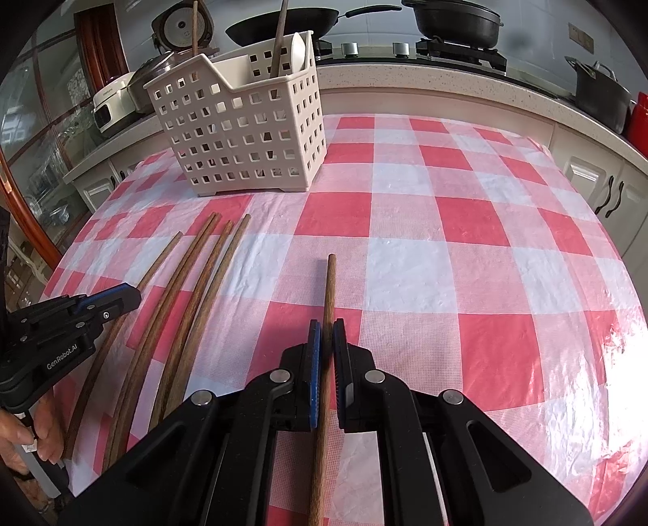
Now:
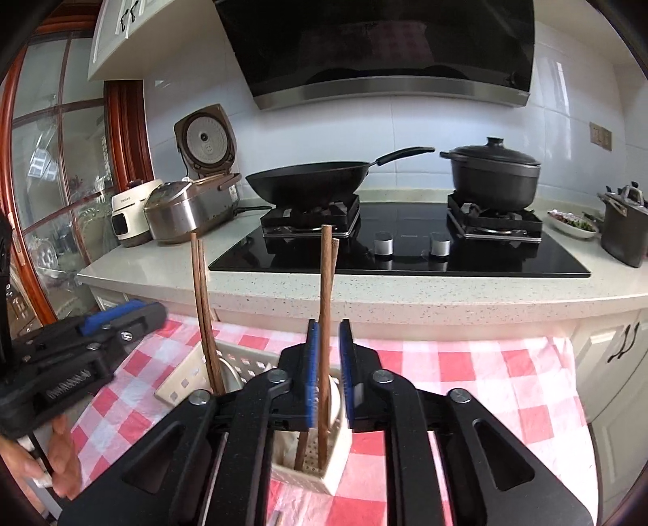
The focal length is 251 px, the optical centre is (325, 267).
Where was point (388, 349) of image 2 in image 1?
[358, 116]
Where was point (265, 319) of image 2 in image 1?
hidden
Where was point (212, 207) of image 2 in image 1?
hidden
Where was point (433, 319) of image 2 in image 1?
[398, 81]
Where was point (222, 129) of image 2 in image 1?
[200, 13]
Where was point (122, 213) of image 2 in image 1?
[104, 104]
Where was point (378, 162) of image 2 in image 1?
[347, 15]
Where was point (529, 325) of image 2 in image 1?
[497, 109]
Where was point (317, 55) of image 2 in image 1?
out of view
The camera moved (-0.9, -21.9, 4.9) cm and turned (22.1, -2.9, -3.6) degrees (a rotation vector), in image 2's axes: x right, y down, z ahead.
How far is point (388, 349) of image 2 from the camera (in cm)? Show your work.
In image 1: (358, 116)
Lens distortion: too large to triangulate
Depth ≈ 36.9 cm
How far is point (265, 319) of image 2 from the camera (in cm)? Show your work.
In image 1: hidden, so can't triangulate
Depth ≈ 42.4 cm
